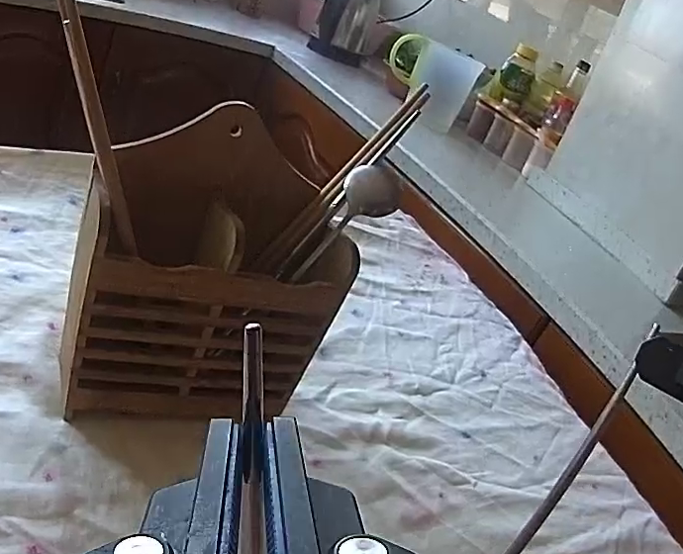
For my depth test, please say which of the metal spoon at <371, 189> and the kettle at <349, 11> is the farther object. the kettle
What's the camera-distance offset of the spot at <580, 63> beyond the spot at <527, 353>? 61.8 cm
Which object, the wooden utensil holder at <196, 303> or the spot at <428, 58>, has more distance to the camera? the spot at <428, 58>
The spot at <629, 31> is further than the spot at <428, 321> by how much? 33.6 cm
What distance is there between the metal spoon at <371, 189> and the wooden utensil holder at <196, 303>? 11.9 cm
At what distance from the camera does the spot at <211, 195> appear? 34.5 cm
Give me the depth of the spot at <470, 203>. 82.9 cm
